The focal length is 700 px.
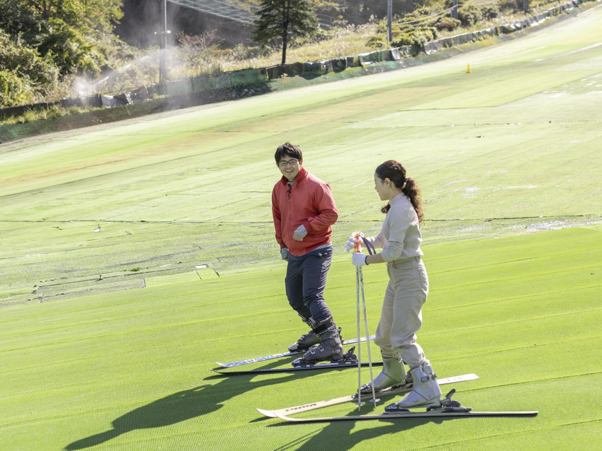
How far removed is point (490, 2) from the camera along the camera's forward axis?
7338 cm

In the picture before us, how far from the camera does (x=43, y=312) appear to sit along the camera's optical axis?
10.7 m

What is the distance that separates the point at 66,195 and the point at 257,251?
11.3 metres

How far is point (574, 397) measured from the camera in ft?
18.2

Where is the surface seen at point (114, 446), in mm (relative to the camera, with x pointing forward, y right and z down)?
(5565, -1496, 1773)

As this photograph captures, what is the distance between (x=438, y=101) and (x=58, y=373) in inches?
1164

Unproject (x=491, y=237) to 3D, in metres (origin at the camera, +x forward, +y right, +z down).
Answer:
(13.03, 3.57, 0.22)

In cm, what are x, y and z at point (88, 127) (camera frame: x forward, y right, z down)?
(3811, -1170, -537)

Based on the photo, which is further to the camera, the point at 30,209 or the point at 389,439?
the point at 30,209

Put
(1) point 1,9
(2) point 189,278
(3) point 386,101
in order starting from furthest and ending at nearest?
1. (1) point 1,9
2. (3) point 386,101
3. (2) point 189,278

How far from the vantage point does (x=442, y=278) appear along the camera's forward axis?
9.87 meters

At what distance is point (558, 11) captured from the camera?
222ft

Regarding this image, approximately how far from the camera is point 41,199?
22868 millimetres

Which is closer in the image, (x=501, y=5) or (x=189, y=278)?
(x=189, y=278)

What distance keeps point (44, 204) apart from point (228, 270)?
11.5 m

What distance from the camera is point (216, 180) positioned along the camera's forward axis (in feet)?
76.2

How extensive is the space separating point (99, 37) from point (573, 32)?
144 feet

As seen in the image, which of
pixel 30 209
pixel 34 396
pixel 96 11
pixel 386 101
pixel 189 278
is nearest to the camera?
pixel 34 396

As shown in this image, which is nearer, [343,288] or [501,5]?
[343,288]

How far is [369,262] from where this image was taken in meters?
5.42

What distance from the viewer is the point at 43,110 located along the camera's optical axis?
3797 centimetres

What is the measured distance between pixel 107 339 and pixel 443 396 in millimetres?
4550

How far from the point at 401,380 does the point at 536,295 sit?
10.7 ft
